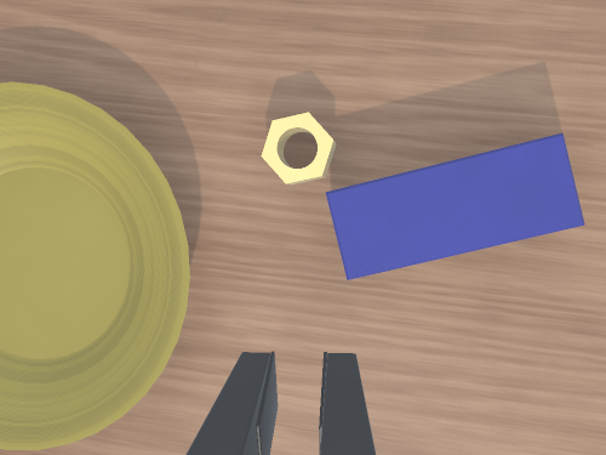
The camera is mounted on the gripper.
Not the pixel distance, the real one: how far is the block at pixel (456, 206) from the nut at pixel (279, 142), in centimetres? Round it. Tell me briefly.
=> Best guess: 7 centimetres.
Depth estimate for the spot at pixel (370, 83), please. [centimetres] Round it. Tell me briefly.
=> 21 centimetres from the camera.
In this picture, how far from the camera is the block at pixel (456, 206), in centimetres? Round it. Tell me briefly.
=> 18 centimetres.
Is it more than 10 centimetres from the camera to the nut at pixel (279, 142)? Reply YES or NO.
=> YES.
Distance of the plate at pixel (53, 267) from the lens, in centimetres? Round it. Tell me briefly.
=> 23 centimetres or so.
Quick one: depth of the spot at pixel (468, 323), in centimetres? Round it. Tell me briefly.
=> 21 centimetres or so.
The spot at pixel (584, 238) is less than 10 centimetres from camera, true? Reply YES or NO.
=> NO.
depth from camera for the spot at pixel (239, 325)
[centimetres] Round it. Tell me briefly.
=> Roughly 22 centimetres from the viewpoint.
